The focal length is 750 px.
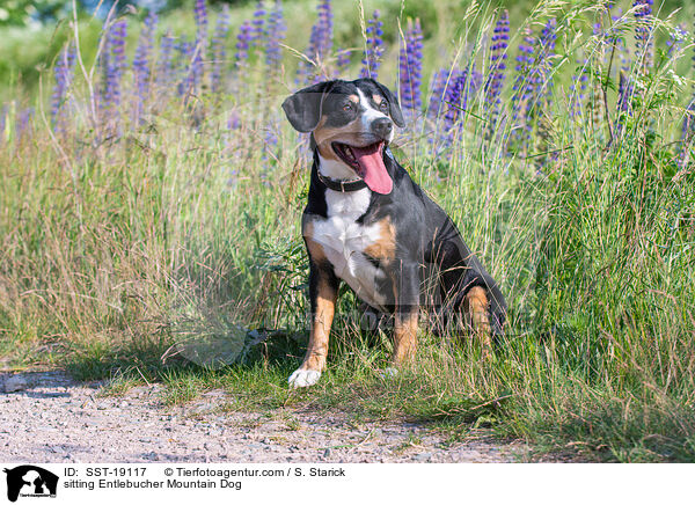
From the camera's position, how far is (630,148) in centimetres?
344

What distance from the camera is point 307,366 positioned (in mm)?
3531

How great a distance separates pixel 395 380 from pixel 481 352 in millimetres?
434

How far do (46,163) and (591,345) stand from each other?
402 centimetres

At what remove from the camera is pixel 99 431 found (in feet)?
10.2

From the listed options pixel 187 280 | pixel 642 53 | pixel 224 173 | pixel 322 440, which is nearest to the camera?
pixel 322 440

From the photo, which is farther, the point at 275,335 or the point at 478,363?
the point at 275,335

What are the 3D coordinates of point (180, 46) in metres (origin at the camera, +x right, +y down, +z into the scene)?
(-1.41, -1.73, 6.31)

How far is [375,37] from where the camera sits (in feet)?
15.0

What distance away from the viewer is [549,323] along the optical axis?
11.5ft

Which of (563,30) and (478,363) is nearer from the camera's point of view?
(478,363)

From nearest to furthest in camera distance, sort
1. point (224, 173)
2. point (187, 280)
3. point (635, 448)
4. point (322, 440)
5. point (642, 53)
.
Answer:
point (635, 448), point (322, 440), point (642, 53), point (187, 280), point (224, 173)

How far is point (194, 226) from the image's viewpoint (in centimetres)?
468

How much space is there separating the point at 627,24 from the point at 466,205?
47.2 inches

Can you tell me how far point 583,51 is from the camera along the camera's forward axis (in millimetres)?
3959

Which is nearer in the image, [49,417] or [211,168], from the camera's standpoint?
[49,417]

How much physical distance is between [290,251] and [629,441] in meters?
2.10

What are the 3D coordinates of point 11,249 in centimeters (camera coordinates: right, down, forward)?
(-223, -2, 497)

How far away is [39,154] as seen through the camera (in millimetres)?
5430

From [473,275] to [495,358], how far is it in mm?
632

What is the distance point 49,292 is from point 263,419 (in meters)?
2.08

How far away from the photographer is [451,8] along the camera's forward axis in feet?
40.1

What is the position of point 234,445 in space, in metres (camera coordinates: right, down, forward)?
(-0.43, 0.74, 2.89)
